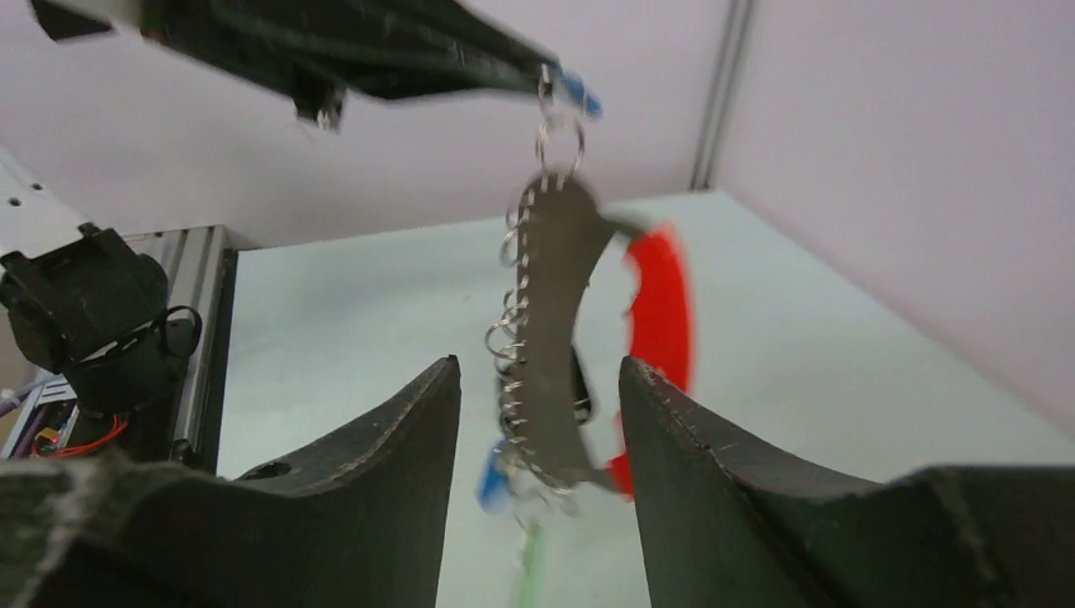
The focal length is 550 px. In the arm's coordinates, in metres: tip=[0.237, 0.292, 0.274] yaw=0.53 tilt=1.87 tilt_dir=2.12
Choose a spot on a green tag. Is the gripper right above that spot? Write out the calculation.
Green tag: pixel (527, 582)
Going straight down, the gripper lands: below the image
Error right in the image ≈ 0.009 m
Error up in the image ≈ 0.081 m
Image right, in the arm's axes = (cos(yaw), sin(yaw)) = (cos(0.53), sin(0.53)) = (0.863, 0.506)
Image up, in the arm's axes = (-sin(yaw), cos(yaw)) = (-0.506, 0.863)
Move = error right × image right + error up × image up = 0.009 × (0.863, 0.506) + 0.081 × (-0.506, 0.863) = (-0.033, 0.074) m
Goal = tip + move = (0.237, 0.292) + (-0.033, 0.074) = (0.204, 0.366) m
Distance to move = √((-0.033)² + 0.074²) = 0.081 m
Lined up (within 0.02 m)? 0.081 ≥ 0.02, so no
